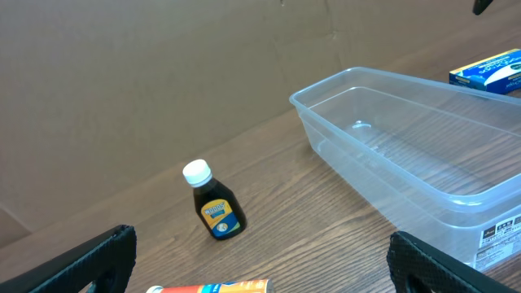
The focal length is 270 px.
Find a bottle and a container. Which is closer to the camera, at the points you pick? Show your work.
Bottle: at (220, 212), depth ~ 32.6 cm
Container: at (417, 137), depth ~ 36.5 cm
Comparison: 32.6 < 36.5
Closer: bottle
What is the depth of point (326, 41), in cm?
60.4
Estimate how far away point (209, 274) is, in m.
0.312
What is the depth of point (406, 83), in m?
0.344
